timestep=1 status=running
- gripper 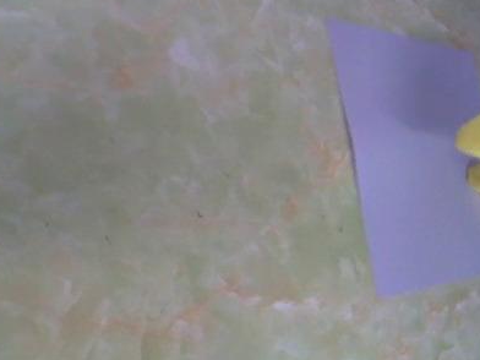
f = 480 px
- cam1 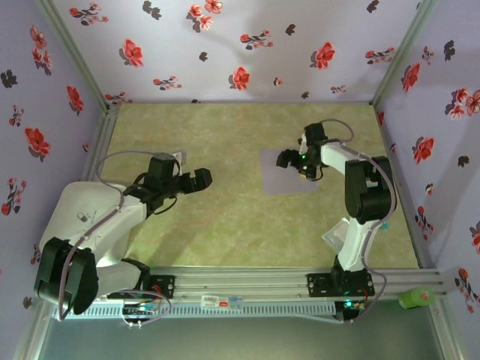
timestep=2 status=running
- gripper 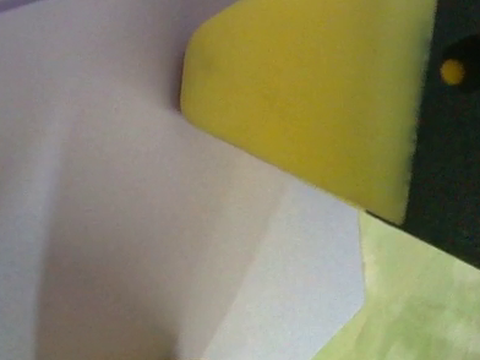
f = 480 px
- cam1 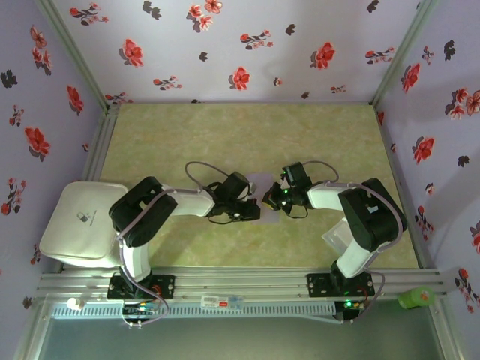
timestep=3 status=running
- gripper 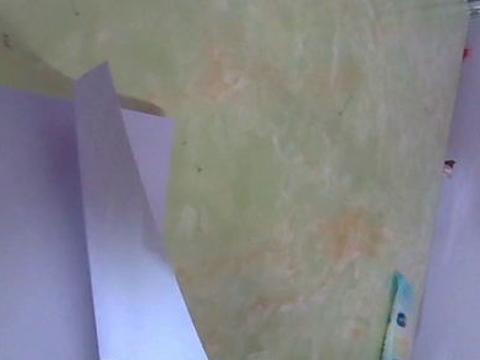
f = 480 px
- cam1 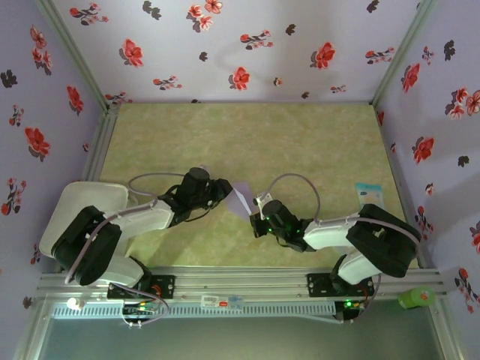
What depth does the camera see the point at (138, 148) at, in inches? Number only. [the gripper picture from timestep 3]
7.6

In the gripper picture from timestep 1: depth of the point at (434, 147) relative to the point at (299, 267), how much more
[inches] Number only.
4.7

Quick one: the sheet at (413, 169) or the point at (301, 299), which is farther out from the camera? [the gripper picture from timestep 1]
sheet at (413, 169)

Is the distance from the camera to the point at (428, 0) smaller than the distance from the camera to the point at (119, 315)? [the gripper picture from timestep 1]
nope

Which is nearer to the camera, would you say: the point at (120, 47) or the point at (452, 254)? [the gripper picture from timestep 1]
point at (120, 47)

